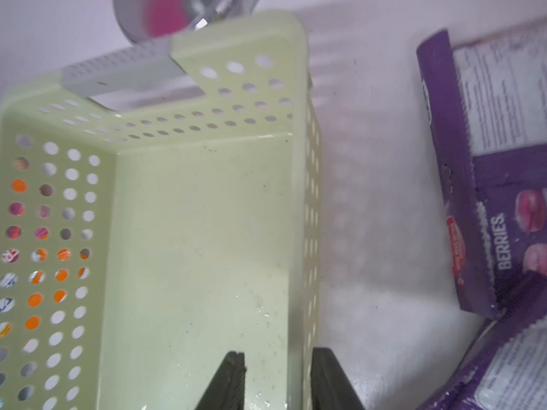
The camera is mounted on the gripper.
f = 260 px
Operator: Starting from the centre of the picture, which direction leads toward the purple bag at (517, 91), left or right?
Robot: right
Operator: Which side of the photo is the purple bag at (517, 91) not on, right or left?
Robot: left
